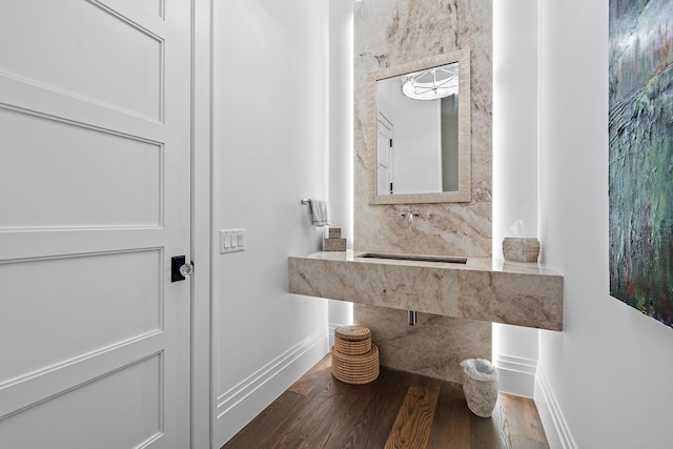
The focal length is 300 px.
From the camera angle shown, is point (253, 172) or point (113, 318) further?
point (253, 172)

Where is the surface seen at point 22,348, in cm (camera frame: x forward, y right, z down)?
(86, -89, 35)

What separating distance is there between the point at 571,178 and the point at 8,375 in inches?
78.7

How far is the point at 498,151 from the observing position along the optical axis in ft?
6.43

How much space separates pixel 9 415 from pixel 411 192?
209cm

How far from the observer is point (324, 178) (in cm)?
244

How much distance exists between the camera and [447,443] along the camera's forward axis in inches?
57.9

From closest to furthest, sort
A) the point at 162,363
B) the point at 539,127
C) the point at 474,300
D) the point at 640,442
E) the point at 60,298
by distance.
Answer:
the point at 640,442 < the point at 60,298 < the point at 162,363 < the point at 474,300 < the point at 539,127

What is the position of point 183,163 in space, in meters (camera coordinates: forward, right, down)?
(1.31, -0.66, -0.26)

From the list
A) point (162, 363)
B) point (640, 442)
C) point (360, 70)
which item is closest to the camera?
point (640, 442)

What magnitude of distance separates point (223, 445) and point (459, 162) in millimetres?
2085

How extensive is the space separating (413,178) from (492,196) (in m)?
0.52

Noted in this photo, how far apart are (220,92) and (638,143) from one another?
5.07ft

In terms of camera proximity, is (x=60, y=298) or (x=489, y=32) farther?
(x=489, y=32)

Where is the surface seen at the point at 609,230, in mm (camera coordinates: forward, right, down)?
(821, 738, 17)

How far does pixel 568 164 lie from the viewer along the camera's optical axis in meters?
1.28

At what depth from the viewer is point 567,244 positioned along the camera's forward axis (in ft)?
4.18

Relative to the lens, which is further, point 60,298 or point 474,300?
point 474,300

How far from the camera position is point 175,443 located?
129 cm

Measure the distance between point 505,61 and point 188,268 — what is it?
2.20m

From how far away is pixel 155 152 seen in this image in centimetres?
121

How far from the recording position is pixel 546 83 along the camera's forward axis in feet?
5.47

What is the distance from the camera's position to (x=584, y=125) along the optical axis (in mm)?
1106
